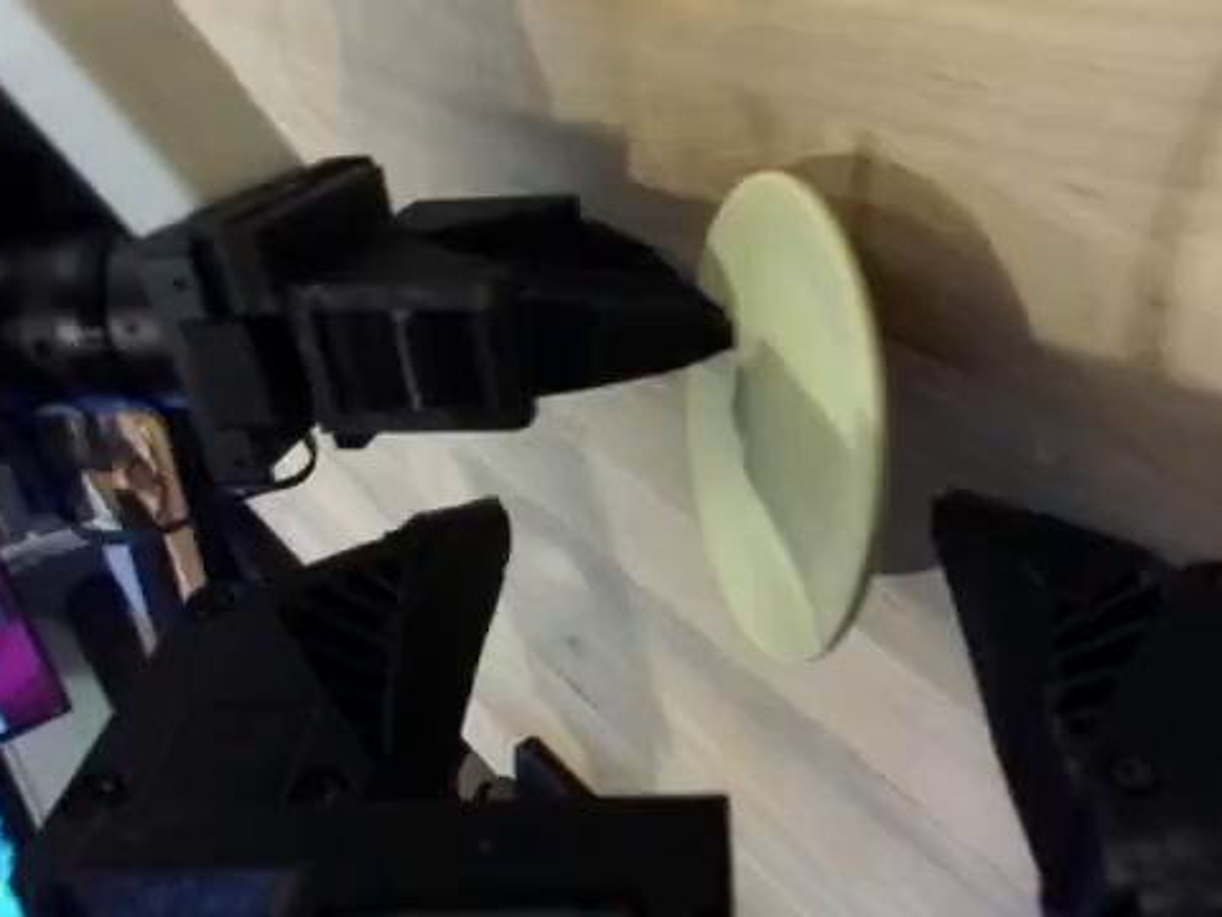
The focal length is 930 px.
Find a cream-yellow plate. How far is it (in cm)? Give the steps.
Pixel: (785, 398)
Endpoints: (786, 174), (786, 658)
Apparent size = 658 - 174 = 484 px
Actual size ~ 11.1 cm
Depth = focal length * actual size / apparent size = 930 * 11.1 / 484 = 21.3 cm
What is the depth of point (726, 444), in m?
0.257
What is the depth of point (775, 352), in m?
0.220
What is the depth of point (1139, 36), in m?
0.163
